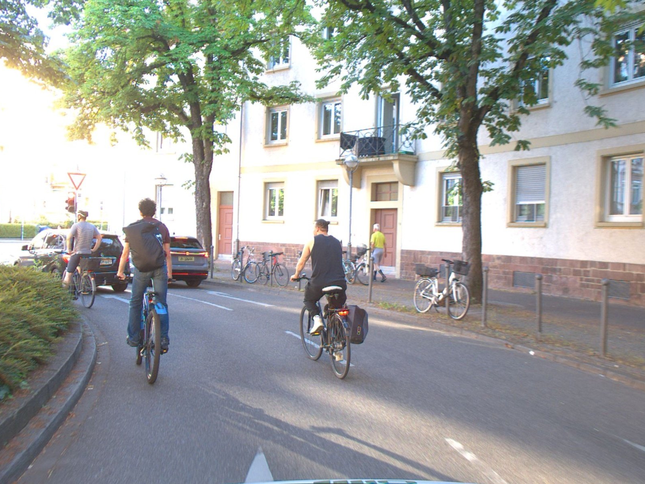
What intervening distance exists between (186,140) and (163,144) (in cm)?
631

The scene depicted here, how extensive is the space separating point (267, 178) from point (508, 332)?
1784 centimetres

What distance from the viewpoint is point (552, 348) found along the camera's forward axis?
9.47 metres

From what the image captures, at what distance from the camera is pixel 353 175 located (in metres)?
23.4

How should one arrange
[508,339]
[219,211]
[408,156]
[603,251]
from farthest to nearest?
[219,211], [408,156], [603,251], [508,339]

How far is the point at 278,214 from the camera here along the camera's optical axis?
89.4 ft

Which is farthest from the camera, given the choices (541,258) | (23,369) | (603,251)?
(541,258)

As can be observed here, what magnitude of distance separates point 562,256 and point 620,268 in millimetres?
1844

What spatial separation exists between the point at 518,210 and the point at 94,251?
11323mm

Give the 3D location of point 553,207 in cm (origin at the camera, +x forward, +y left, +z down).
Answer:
(1699, -605, -87)

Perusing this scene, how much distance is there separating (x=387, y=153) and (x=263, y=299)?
9.77m

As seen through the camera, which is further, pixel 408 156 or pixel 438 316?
pixel 408 156

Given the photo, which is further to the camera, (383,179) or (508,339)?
(383,179)

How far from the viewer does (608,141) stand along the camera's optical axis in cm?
1545

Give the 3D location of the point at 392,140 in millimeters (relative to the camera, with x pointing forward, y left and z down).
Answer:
(24014, -2573, -3576)

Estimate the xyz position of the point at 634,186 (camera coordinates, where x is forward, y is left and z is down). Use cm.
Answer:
(1513, -729, -125)

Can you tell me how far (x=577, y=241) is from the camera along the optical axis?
1627 centimetres

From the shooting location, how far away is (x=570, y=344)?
9797mm

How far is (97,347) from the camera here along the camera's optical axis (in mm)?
8418

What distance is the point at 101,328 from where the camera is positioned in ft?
35.1

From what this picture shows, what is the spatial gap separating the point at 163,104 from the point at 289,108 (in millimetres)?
5138

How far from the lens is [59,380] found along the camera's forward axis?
19.6 ft

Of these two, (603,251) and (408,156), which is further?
(408,156)
